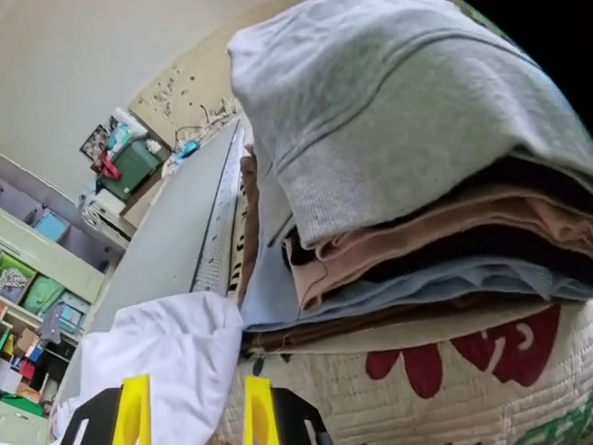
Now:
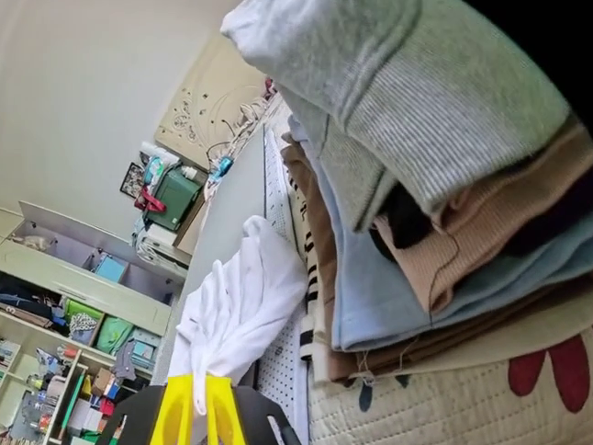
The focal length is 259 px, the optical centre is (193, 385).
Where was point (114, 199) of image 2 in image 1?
[72, 157]
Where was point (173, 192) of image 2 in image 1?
[131, 162]
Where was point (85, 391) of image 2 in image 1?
[7, 350]
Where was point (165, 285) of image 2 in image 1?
[103, 252]
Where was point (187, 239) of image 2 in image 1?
[135, 211]
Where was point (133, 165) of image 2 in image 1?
[100, 127]
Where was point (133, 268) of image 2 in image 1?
[74, 229]
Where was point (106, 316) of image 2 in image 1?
[37, 275]
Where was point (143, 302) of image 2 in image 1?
[78, 266]
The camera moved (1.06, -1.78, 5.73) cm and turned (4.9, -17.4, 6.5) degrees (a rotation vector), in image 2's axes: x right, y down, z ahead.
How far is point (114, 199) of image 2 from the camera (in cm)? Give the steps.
Match in image 1: (72, 157)
Lens distortion: too large to triangulate
Depth by eye ≈ 225.3 cm
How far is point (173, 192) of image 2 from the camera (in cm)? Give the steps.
Match in image 1: (131, 162)
Lens distortion: too large to triangulate
Depth by eye ≈ 181.9 cm
